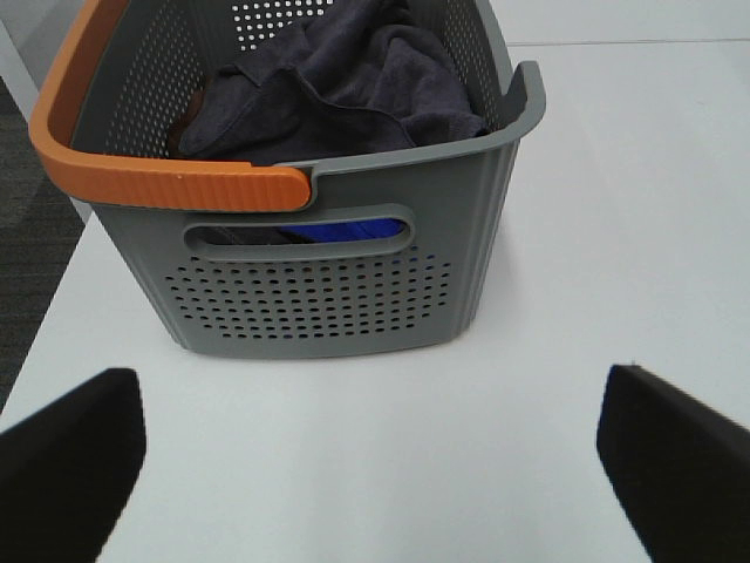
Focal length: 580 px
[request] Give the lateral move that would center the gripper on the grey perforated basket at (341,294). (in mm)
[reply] Left: 16 millimeters
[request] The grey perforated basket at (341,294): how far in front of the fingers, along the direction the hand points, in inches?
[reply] 8.7 inches
